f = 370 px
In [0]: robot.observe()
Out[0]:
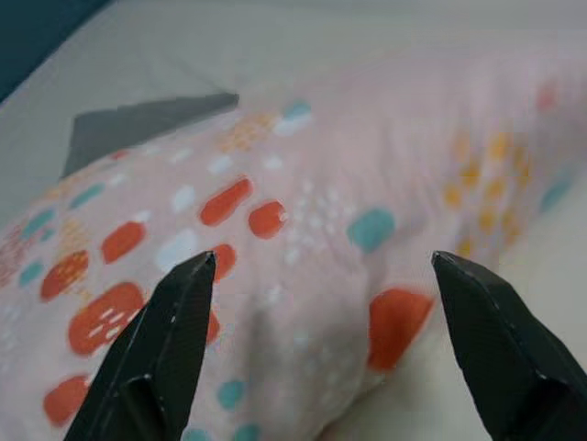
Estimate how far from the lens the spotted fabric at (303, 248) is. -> approximately 21.3cm
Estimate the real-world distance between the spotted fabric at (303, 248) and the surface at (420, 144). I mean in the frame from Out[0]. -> approximately 11.3cm
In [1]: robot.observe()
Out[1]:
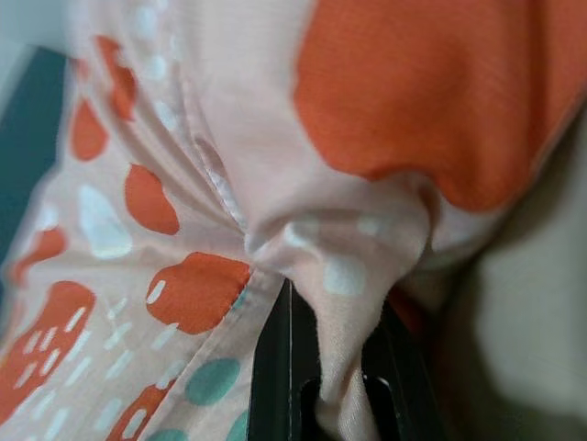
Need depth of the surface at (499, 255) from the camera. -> approximately 7.9cm
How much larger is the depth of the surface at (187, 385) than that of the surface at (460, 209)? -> approximately 3.4cm
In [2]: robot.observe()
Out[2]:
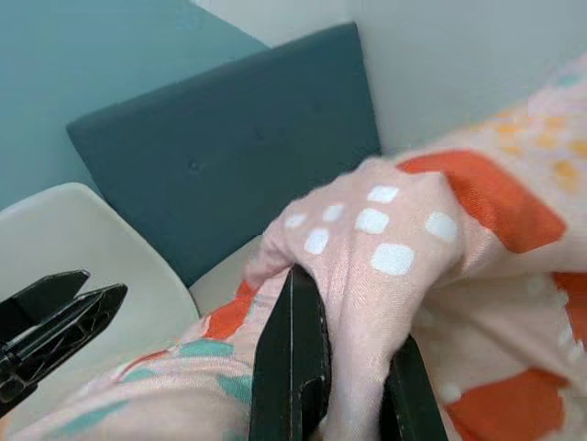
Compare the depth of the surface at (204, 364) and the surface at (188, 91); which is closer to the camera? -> the surface at (204, 364)
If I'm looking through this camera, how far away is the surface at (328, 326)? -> approximately 7.5cm
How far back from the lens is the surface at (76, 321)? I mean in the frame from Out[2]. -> approximately 21.9cm
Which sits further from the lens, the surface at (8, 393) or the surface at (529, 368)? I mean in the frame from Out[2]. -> the surface at (8, 393)
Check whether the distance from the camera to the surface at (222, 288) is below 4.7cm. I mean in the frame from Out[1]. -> no
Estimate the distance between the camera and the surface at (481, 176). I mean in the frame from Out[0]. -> approximately 25.5cm
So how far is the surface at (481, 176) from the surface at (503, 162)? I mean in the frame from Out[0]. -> approximately 2.5cm
